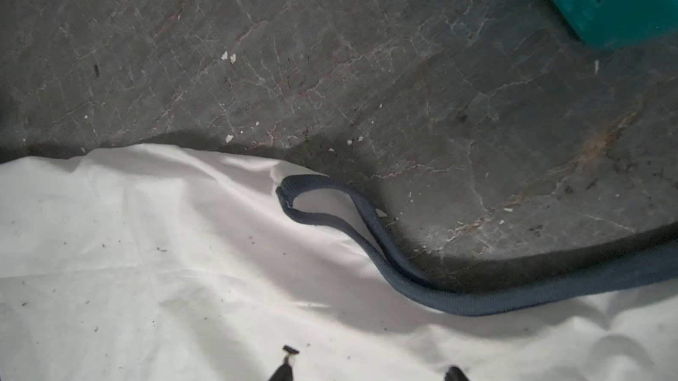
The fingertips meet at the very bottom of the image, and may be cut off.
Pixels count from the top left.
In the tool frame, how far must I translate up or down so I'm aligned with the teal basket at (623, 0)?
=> 4.1 inches up.
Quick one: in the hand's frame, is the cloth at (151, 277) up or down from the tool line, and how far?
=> 2.6 inches down.
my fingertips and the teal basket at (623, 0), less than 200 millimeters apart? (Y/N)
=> Y.
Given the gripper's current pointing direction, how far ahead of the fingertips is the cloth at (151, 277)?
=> Roughly 5.2 inches.
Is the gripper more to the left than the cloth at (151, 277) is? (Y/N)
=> N.
